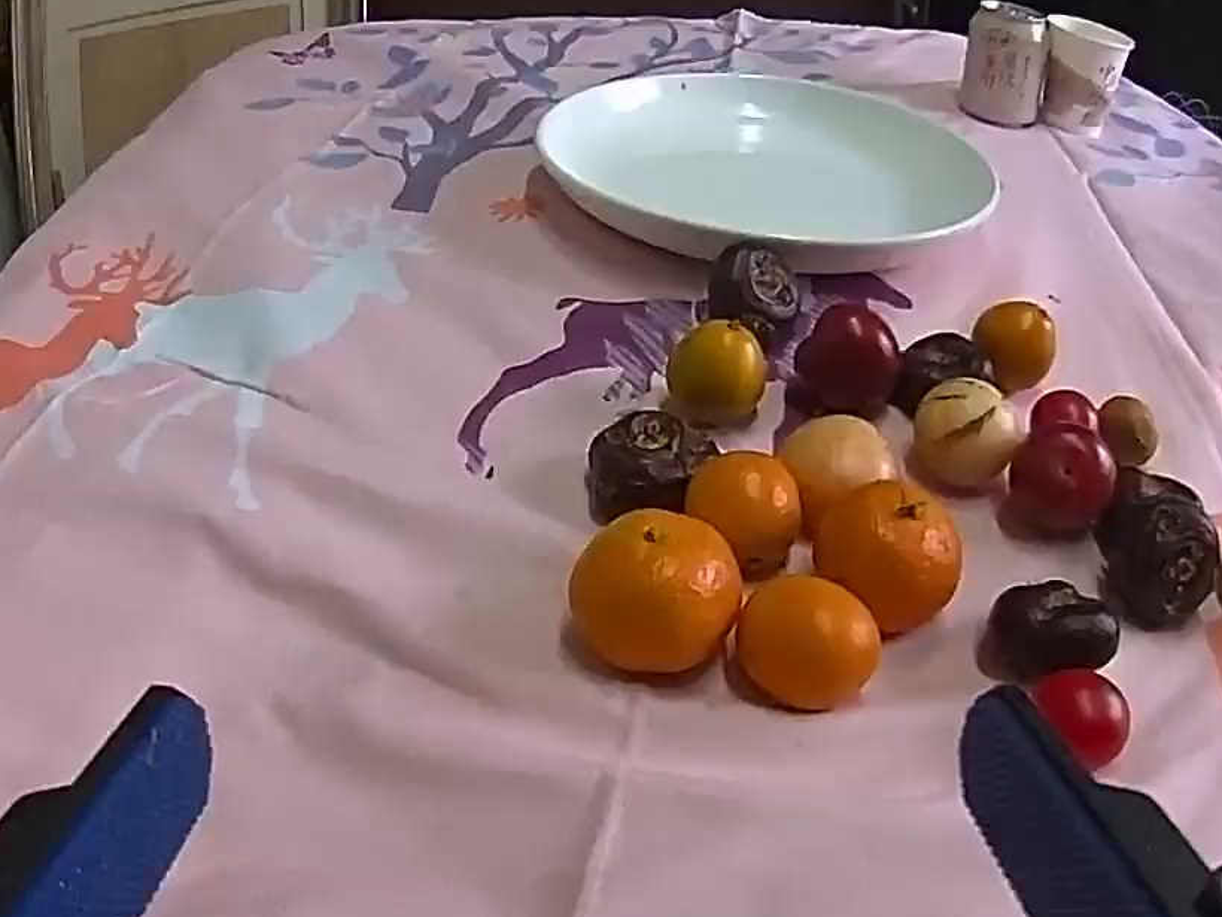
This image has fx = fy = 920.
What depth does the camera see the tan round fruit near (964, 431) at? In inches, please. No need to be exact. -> Approximately 12 in
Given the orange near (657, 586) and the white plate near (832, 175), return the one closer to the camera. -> The orange
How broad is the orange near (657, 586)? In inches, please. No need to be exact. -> Approximately 2 in
